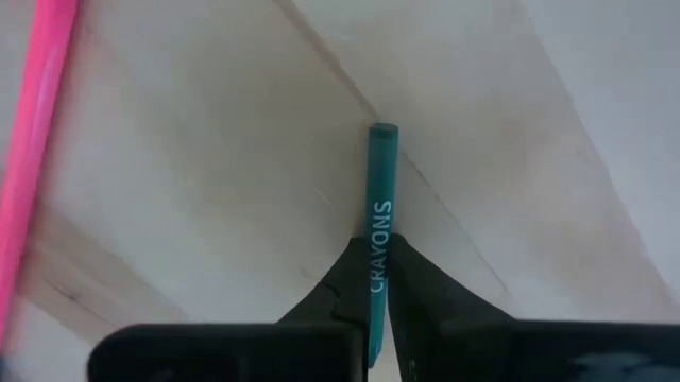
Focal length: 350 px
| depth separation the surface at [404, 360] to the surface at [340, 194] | 2 cm. |
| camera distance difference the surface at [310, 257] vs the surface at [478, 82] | 2 cm. |
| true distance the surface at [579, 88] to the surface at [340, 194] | 7 cm. |
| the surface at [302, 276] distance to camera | 11 cm. |
